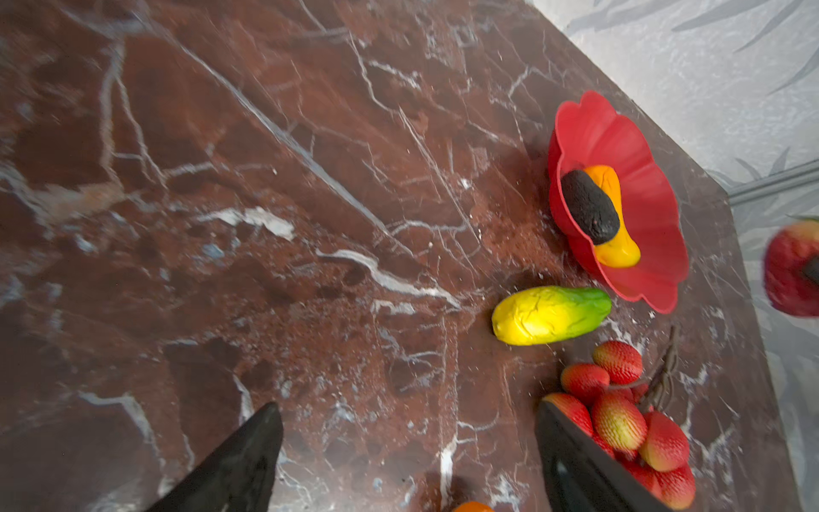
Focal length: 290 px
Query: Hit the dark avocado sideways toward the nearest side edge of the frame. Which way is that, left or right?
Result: right
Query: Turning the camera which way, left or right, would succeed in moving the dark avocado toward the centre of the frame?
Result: right
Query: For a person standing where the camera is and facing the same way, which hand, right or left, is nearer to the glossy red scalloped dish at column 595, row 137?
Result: right
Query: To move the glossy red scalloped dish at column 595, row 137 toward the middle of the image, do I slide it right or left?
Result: left
